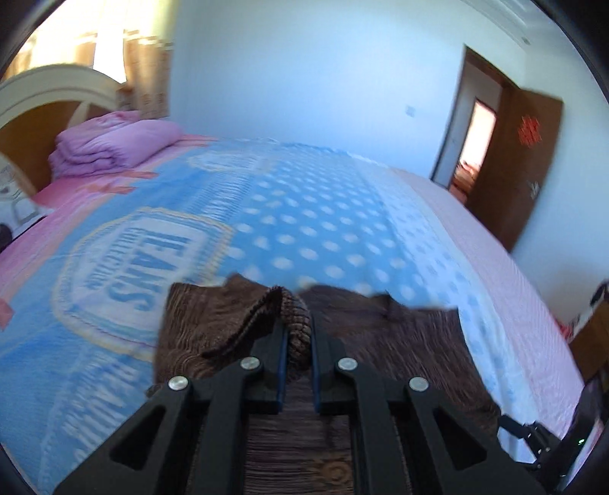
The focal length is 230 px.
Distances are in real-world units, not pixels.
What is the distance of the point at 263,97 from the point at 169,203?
1753mm

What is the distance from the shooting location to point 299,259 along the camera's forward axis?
400 mm

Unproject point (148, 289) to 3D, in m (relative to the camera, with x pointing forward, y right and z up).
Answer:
(0.286, -0.216, -0.043)

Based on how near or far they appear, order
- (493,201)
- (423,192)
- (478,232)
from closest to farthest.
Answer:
1. (478,232)
2. (423,192)
3. (493,201)

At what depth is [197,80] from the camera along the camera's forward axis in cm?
152.1

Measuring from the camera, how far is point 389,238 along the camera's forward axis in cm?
49.4

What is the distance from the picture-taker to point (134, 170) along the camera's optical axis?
60.8 centimetres

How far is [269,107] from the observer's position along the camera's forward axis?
1724 mm

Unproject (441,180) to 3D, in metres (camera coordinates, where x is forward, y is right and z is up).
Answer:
(3.479, 2.626, 1.436)

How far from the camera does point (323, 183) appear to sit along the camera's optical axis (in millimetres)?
702

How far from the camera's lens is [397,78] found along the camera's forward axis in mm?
1453

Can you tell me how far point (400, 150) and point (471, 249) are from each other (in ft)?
5.650

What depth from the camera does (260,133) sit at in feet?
6.128

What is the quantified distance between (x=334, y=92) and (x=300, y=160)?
1309 mm

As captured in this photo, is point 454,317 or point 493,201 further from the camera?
point 493,201

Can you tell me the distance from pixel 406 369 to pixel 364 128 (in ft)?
6.844

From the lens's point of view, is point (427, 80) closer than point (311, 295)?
No
